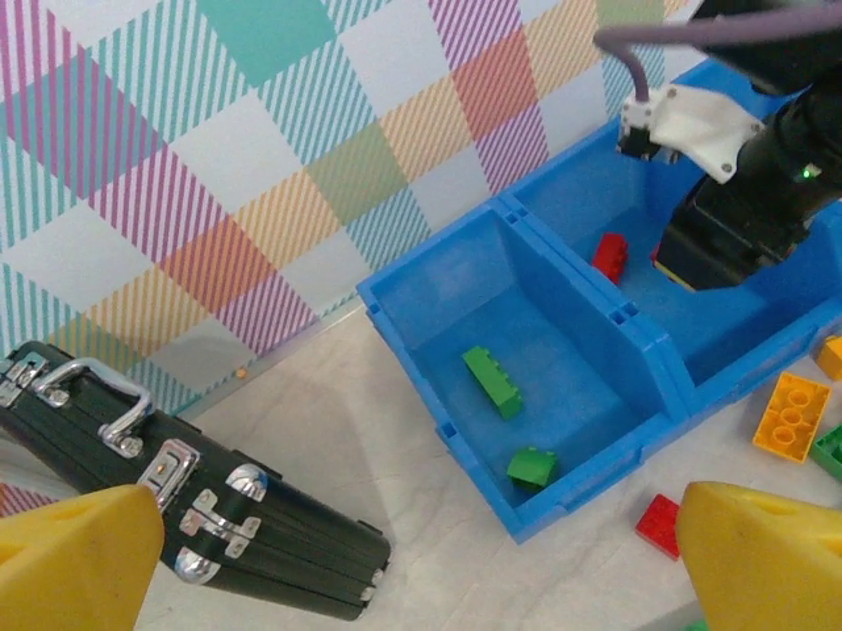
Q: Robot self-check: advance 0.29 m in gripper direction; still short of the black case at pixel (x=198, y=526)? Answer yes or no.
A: no
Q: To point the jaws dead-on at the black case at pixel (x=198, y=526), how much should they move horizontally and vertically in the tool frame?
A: 11 cm left, 14 cm down
